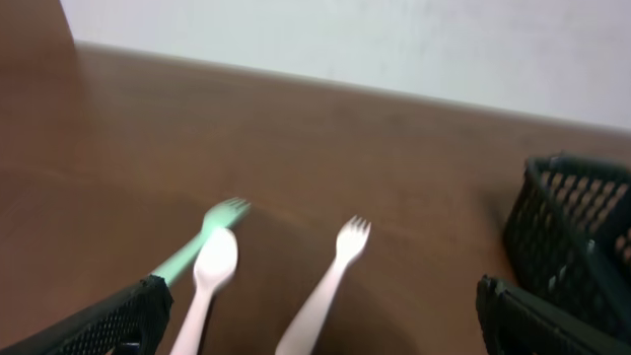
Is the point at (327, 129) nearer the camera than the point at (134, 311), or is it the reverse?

The point at (134, 311)

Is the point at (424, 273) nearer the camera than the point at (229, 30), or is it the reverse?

The point at (424, 273)

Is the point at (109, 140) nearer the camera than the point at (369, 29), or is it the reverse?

The point at (109, 140)

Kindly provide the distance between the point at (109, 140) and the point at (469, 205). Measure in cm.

Around 43.1 centimetres

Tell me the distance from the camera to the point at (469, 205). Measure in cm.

Around 37.0 centimetres

